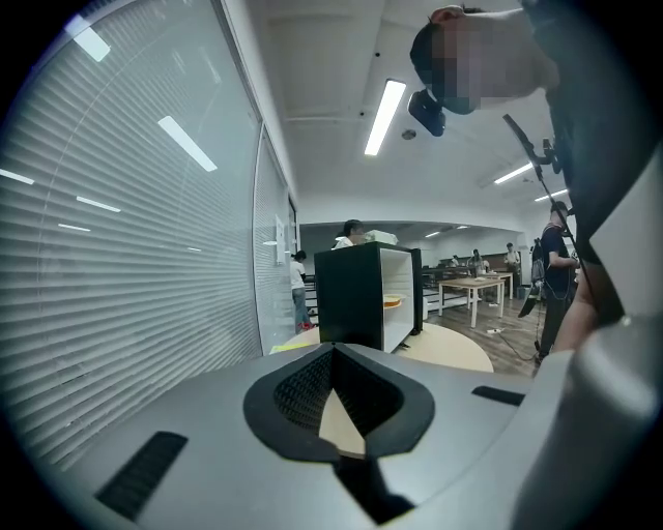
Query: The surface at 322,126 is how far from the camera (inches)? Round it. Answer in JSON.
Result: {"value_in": 85}
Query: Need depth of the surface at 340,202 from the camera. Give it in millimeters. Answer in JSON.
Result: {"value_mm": 3154}
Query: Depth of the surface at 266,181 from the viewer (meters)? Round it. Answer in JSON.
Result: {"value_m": 1.25}
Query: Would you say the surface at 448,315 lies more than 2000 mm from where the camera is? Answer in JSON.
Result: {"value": true}
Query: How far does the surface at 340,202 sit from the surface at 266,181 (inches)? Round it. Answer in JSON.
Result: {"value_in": 84}
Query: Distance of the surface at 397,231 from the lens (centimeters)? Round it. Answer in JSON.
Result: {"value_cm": 406}
